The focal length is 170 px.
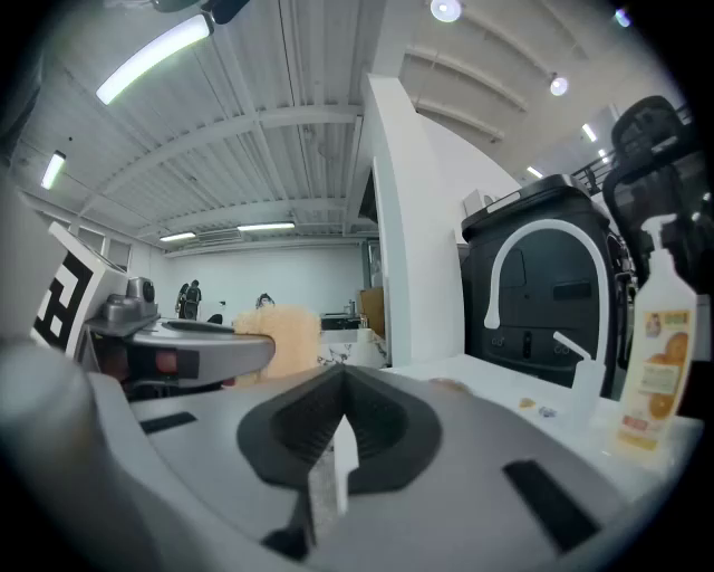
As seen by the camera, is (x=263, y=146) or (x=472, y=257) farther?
(x=263, y=146)

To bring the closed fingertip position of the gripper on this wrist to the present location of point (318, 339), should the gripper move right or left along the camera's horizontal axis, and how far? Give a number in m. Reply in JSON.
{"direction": "left", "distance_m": 0.023}

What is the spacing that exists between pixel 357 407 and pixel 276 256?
4.66 m

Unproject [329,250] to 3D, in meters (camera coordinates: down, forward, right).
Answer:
(-0.910, 4.345, -0.473)

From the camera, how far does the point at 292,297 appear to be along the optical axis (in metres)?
4.15

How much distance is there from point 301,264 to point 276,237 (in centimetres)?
103.1

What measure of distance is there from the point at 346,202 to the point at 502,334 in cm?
301.8

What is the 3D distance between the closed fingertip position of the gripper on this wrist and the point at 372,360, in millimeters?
816

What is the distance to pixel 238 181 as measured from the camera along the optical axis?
2.23m

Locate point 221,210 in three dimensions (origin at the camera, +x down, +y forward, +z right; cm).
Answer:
(-157.0, 287.4, -263.9)

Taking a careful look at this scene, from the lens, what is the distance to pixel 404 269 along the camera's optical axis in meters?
0.61

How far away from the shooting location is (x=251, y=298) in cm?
410.0

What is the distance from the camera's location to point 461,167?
183.5 centimetres

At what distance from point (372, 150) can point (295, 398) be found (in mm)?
2289

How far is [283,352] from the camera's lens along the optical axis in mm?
138

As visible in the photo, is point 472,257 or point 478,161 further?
point 478,161

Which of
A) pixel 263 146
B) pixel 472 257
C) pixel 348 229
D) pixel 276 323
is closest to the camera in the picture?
pixel 276 323

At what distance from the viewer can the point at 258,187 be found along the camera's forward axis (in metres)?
2.47

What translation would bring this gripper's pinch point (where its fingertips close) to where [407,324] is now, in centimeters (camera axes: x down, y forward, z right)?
(8.9, 48.0, 22.6)

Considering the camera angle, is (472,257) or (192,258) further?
(192,258)

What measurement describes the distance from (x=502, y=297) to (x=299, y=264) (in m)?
4.24

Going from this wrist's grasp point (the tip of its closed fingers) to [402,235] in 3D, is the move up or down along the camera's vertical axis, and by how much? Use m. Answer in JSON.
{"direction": "up", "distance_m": 0.245}

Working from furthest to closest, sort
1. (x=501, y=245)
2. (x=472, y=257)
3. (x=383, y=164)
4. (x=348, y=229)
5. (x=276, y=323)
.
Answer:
1. (x=348, y=229)
2. (x=383, y=164)
3. (x=472, y=257)
4. (x=501, y=245)
5. (x=276, y=323)

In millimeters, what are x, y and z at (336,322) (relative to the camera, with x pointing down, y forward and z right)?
(380, 1713, -117)

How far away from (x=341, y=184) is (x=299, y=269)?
7.807ft

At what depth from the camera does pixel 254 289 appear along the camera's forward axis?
4.12 meters

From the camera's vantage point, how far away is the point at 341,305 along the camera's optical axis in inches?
162.02
